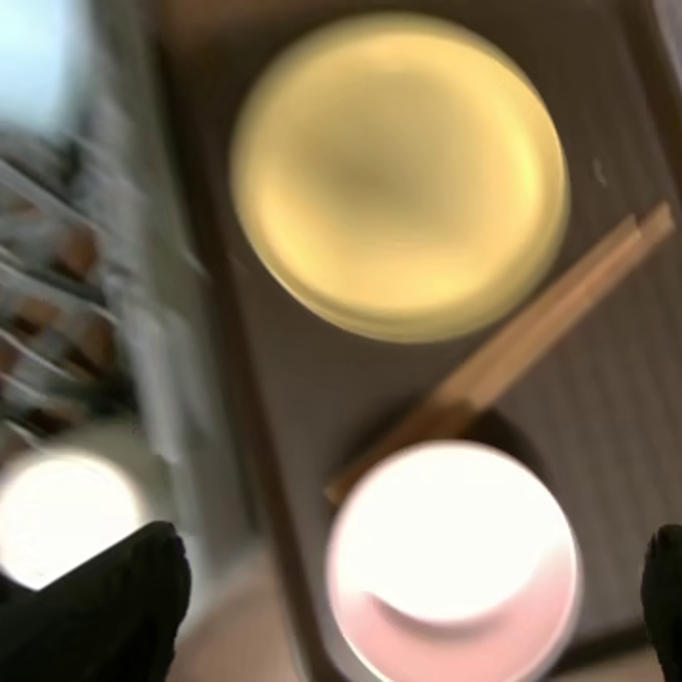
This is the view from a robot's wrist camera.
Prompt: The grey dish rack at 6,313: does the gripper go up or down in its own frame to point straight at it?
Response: down

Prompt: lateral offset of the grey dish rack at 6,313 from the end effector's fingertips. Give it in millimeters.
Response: left 216

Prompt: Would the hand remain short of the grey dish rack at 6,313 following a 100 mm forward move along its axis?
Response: Yes.

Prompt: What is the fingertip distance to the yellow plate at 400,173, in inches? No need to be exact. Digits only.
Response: 12

